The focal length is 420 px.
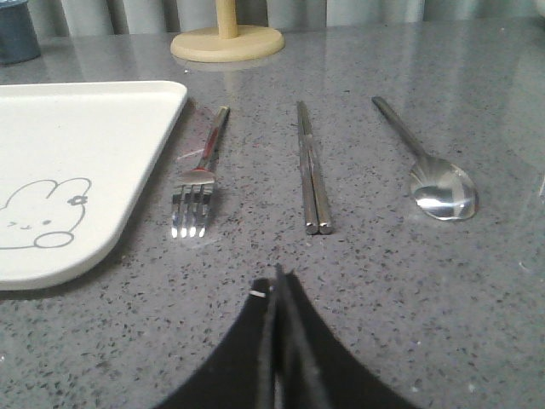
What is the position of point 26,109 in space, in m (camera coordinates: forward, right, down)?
(0.387, -0.222, -0.078)

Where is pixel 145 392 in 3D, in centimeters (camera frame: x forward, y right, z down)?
(15.3, -4.5, 7.2)

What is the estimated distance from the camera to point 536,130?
31.6 cm

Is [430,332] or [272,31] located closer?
[430,332]

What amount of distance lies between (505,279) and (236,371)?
0.166 m

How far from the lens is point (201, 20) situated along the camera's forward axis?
2.136 ft

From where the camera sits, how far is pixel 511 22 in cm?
61.3

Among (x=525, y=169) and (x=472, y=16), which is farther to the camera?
(x=472, y=16)

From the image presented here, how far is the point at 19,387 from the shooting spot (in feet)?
0.515

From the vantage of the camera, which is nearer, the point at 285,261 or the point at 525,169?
the point at 285,261

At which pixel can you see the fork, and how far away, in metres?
[197, 184], 0.246 metres

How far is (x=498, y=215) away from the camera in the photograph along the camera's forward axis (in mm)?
233

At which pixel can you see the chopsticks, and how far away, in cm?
(312, 169), 27.4 cm

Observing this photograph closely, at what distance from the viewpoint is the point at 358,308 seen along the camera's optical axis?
0.181m

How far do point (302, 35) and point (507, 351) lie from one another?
0.525 meters

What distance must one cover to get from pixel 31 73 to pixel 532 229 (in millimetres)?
519

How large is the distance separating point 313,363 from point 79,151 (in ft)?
0.957

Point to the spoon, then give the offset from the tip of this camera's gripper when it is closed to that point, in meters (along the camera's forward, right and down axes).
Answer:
(430, 169), offset (0.139, 0.094, -0.047)

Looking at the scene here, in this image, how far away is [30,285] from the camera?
0.188 meters

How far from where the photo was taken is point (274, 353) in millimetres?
86
